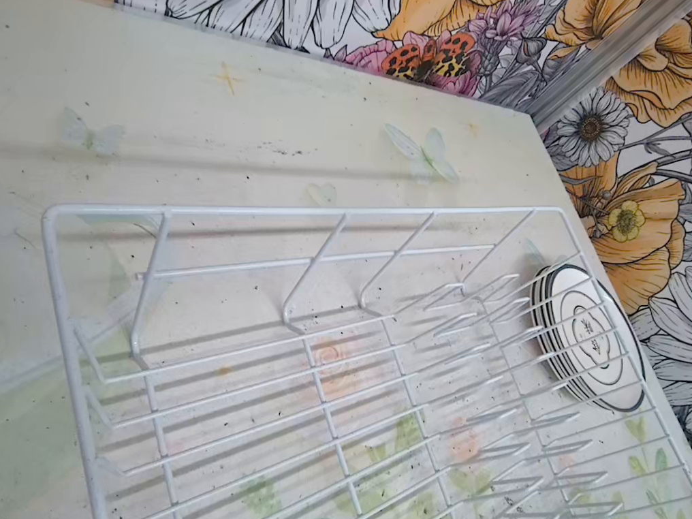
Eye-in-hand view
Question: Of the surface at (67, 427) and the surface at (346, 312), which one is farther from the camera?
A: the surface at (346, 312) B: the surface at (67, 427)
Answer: A: the surface at (346, 312)

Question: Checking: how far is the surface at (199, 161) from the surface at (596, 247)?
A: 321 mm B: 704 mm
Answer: B: 704 mm

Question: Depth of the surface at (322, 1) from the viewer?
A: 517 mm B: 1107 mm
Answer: A: 517 mm

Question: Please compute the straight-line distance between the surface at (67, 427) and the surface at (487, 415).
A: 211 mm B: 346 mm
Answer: B: 346 mm

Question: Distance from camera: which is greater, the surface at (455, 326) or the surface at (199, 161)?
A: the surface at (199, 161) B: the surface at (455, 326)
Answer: B: the surface at (455, 326)

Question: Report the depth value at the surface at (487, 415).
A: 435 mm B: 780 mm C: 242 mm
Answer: A: 435 mm

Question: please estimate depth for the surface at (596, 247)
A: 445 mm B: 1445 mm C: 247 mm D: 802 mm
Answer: D: 802 mm

